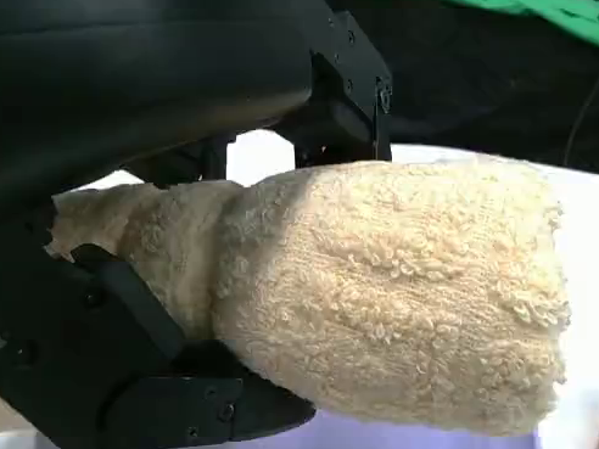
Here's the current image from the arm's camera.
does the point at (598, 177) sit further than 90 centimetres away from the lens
No.
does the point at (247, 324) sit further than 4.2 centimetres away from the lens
Yes.
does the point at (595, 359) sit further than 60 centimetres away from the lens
No.
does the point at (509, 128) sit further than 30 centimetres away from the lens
Yes.
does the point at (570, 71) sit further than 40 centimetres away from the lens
Yes.
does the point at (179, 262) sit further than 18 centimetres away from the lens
No.
